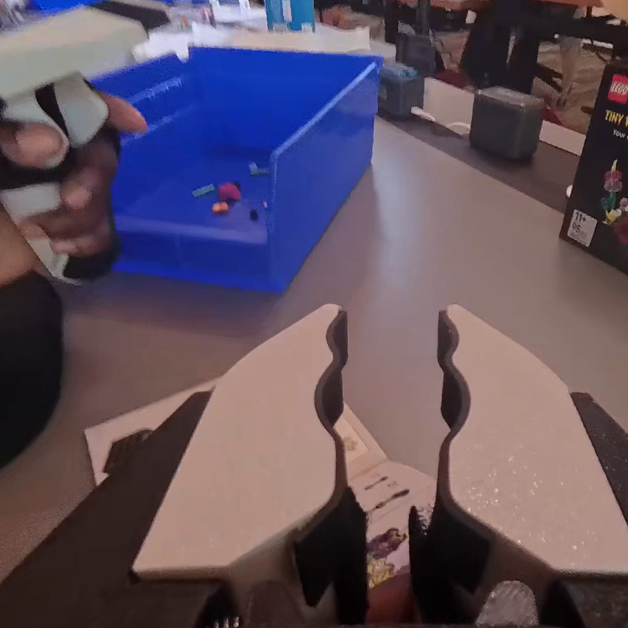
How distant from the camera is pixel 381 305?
325mm

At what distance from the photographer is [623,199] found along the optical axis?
0.310m

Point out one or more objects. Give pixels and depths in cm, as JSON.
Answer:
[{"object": "instruction booklet", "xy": [385, 489], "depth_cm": 21.4}]

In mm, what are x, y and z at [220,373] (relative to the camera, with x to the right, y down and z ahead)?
(-51, 36, 289)

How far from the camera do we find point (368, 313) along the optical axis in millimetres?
319

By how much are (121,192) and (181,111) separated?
124mm

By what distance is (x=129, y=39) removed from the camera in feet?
0.625

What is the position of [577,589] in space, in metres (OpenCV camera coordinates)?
(0.035, 0.036, 0.054)

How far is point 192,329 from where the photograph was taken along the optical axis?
0.325 m

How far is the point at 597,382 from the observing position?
24.6cm

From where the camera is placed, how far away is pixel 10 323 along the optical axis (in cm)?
32.6

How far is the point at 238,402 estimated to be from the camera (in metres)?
0.095
